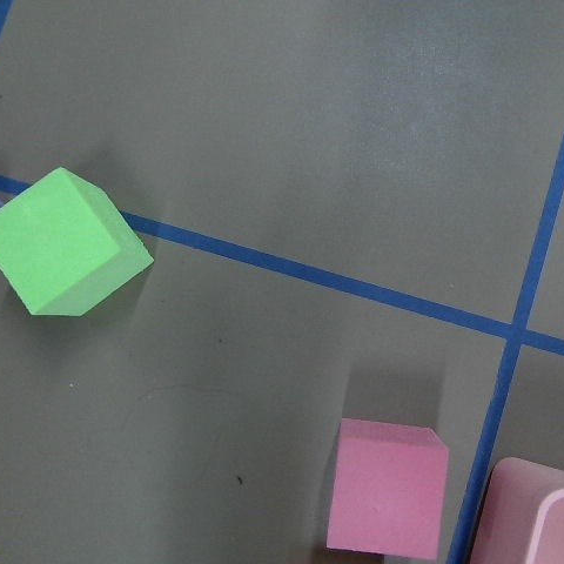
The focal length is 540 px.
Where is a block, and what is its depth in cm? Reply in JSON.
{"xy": [61, 241], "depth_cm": 30.2}
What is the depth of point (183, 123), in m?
0.369
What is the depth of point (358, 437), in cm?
29.9
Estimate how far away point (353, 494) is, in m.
0.293
